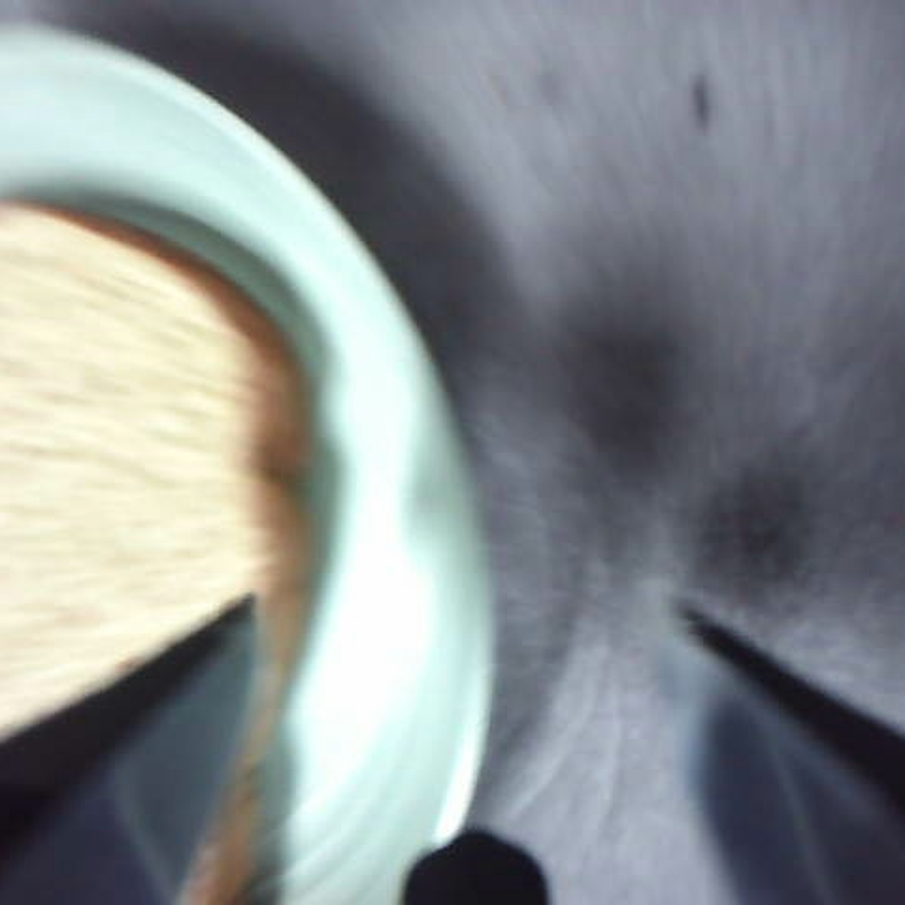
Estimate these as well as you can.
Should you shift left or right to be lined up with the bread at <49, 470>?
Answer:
left
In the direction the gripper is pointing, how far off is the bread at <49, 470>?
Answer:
0.043 m
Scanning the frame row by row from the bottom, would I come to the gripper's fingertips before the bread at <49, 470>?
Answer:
yes
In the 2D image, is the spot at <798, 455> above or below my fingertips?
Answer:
above
